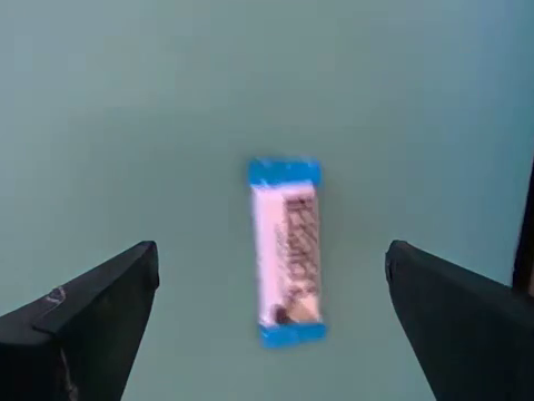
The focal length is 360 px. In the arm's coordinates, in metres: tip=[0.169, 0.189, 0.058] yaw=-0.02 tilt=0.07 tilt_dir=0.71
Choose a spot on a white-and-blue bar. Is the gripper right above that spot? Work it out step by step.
White-and-blue bar: at (287, 247)
Spot straight below the gripper: (259, 195)
Offset right in the picture ≈ 0.015 m
Offset up in the picture ≈ -0.028 m
Picture right, in the arm's axes = (cos(yaw), sin(yaw)) = (cos(-0.02), sin(-0.02)) = (1.000, -0.020)
Picture up, in the arm's axes = (-sin(yaw), cos(yaw)) = (0.020, 1.000)
Move = offset right × picture right + offset up × picture up = 0.015 × (1.000, -0.020) + (-0.028) × (0.020, 1.000) = (0.014, -0.028) m
New position = tip + move = (0.169, 0.189) + (0.014, -0.028) = (0.183, 0.161) m
Distance to move = √(0.014² + (-0.028)²) = 0.031 m
Lined up (within 0.02 m)? 0.031 ≥ 0.02, so no
